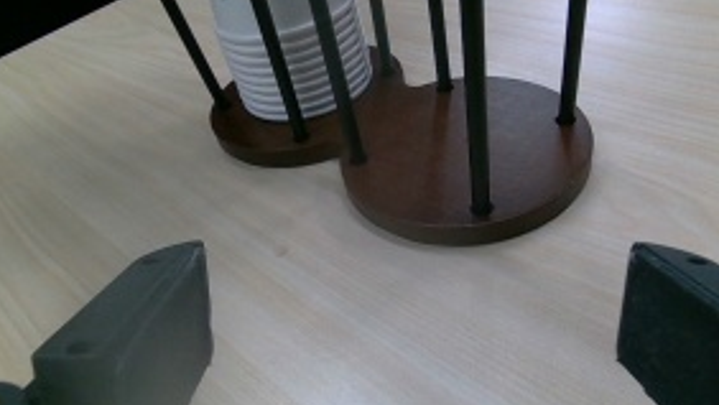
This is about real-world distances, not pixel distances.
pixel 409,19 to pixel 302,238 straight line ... 204 mm
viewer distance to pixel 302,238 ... 233 mm
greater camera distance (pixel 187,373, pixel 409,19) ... pixel 409,19
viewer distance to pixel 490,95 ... 263 mm
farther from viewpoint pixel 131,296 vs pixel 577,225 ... pixel 577,225
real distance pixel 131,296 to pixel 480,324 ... 131 mm
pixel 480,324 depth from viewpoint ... 183 mm
